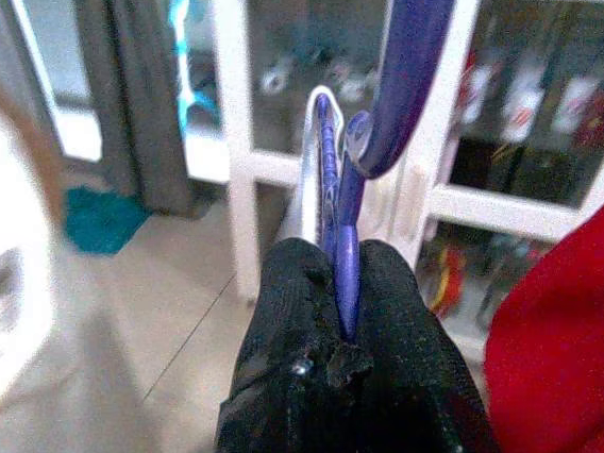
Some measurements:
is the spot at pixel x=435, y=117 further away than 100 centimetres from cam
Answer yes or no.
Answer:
No
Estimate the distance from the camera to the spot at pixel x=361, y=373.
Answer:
About 6.1 centimetres
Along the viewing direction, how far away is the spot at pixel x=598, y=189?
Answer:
About 65.5 centimetres
